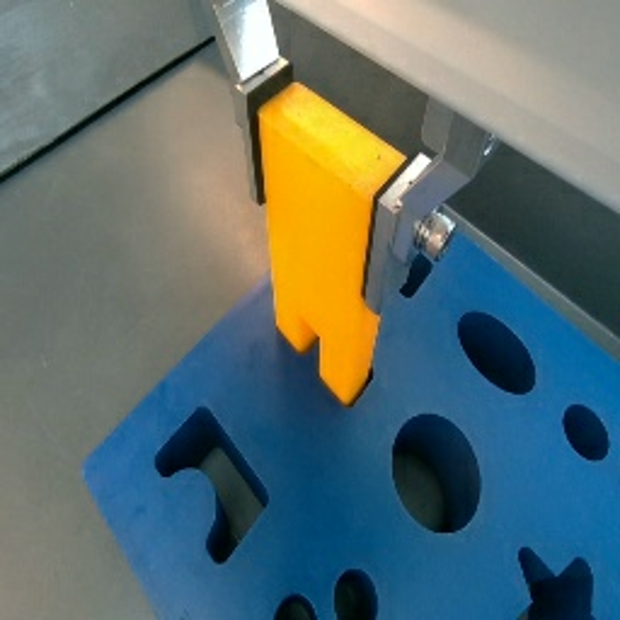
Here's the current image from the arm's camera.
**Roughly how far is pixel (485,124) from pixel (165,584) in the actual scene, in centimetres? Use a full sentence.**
A string stretched from pixel (485,124) to pixel (165,584) would measure 16.6 centimetres.

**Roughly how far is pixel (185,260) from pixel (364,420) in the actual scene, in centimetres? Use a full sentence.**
The Euclidean distance from pixel (185,260) to pixel (364,420) measures 16.9 centimetres.

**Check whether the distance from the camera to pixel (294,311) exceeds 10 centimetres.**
yes

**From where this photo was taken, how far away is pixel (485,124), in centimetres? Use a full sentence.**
Relative to the camera, pixel (485,124) sits at a depth of 7.0 centimetres.

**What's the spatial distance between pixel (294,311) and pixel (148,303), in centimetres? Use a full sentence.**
Taking depth into account, pixel (294,311) and pixel (148,303) are 13.5 centimetres apart.

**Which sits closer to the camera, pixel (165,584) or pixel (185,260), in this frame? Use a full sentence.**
Of pixel (165,584) and pixel (185,260), the camera is closer to pixel (165,584).

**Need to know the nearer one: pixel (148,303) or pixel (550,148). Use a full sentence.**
Checking pixel (148,303) against pixel (550,148), the one with less depth is pixel (550,148).

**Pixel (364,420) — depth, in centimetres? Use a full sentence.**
The image puts pixel (364,420) at a depth of 18.8 centimetres.

